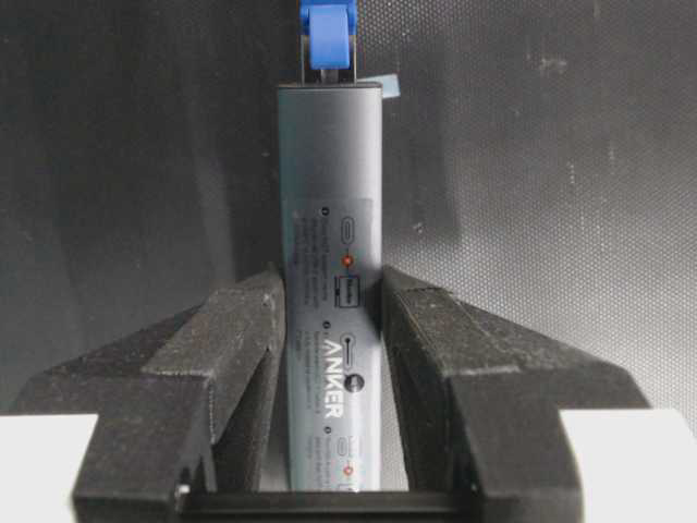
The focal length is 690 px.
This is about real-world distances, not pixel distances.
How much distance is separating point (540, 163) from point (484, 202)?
15 millimetres

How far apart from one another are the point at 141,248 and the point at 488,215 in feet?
0.266

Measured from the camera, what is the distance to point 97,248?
0.533 ft

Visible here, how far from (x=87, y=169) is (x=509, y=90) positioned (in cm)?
9.9

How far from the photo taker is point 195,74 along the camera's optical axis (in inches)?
6.18

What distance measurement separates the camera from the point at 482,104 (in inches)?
6.20

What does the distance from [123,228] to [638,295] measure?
12.1 centimetres

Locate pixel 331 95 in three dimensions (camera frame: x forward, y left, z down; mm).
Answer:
(144, 1, -34)

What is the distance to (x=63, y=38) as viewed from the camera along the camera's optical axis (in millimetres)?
158

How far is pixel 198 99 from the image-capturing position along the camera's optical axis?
0.158 meters

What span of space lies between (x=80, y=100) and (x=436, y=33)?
0.272 feet

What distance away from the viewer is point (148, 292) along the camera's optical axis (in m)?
0.163

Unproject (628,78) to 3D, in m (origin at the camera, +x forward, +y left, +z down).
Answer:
(0.156, -0.066, -0.040)

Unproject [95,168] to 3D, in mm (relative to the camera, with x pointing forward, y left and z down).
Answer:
(161, 56, -21)

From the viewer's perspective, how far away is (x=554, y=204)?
159 mm

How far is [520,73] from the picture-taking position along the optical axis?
156 mm

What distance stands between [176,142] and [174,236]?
2.2cm

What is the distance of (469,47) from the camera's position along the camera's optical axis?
0.156 m
